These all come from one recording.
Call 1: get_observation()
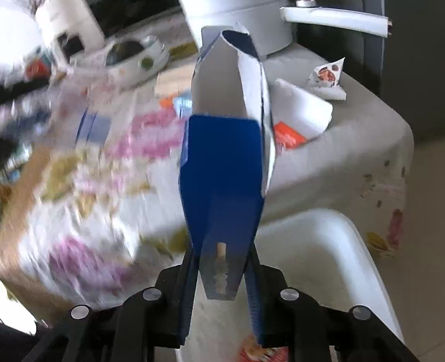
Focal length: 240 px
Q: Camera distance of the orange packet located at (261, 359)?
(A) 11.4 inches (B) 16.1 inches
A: (A) 11.4 inches
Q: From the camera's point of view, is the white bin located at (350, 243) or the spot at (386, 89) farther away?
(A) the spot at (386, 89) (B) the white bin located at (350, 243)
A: (A) the spot at (386, 89)
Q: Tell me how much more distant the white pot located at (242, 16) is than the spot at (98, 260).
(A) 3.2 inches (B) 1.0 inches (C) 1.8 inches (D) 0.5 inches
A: (A) 3.2 inches
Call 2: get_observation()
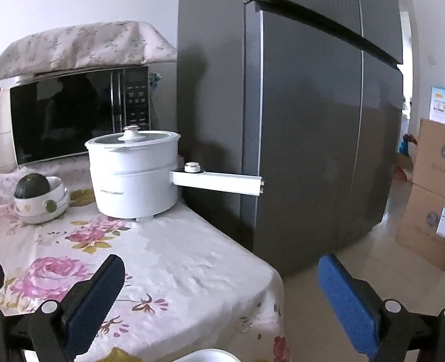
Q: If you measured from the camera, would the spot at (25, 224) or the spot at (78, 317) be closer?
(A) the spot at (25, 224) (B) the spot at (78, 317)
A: (B) the spot at (78, 317)
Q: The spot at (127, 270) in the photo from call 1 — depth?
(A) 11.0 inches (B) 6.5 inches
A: (A) 11.0 inches
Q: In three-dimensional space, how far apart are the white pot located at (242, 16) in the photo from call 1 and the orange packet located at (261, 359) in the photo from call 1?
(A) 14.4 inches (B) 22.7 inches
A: (B) 22.7 inches
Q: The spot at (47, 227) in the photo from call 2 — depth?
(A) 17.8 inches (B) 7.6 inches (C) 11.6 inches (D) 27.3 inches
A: (A) 17.8 inches
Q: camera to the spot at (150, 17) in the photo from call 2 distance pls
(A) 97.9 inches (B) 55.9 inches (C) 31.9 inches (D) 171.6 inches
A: (C) 31.9 inches
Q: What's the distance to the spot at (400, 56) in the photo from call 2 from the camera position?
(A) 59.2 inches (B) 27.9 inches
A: (B) 27.9 inches
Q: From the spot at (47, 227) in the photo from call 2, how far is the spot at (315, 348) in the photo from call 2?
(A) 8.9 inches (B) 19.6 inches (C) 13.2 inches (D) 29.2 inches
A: (D) 29.2 inches
